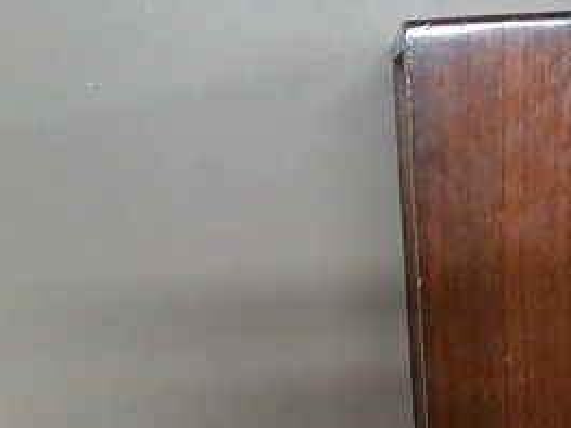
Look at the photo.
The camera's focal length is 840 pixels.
How far is the spot at pixel (242, 31) from where the picture was taken (cm)? Format: JSON
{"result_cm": 56.4}
Between the spot at pixel (242, 31) and the spot at pixel (122, 159), what's the distance (cm)? Format: JSON
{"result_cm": 11.8}
Distance to the spot at pixel (211, 144) exceeds distance to the spot at pixel (563, 233) by how much (cm)? Format: JSON
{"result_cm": 21.9}
Can you tell me which is farther away, the spot at pixel (428, 303) or the spot at pixel (122, 159)? Format: JSON
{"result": "spot at pixel (122, 159)"}
Along the viewing direction, how far away is the spot at pixel (374, 242) (cm)? Format: JSON
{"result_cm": 57.7}
What's the depth of the spot at pixel (307, 120) in this frame (cm)? Format: JSON
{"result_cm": 56.9}
Checking: how far is the spot at pixel (307, 120) from the spot at pixel (211, 144) (cm)? Format: JSON
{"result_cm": 6.6}
